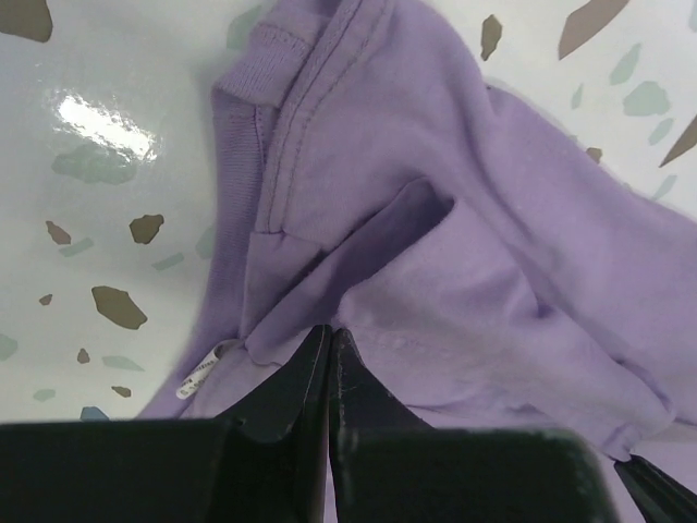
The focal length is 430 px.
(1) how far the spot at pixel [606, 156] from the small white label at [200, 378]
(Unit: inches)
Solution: roughly 7.1 inches
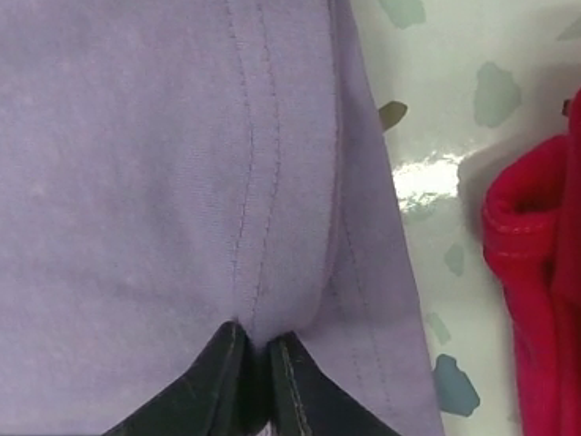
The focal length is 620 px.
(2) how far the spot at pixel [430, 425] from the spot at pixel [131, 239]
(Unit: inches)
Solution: roughly 3.8 inches
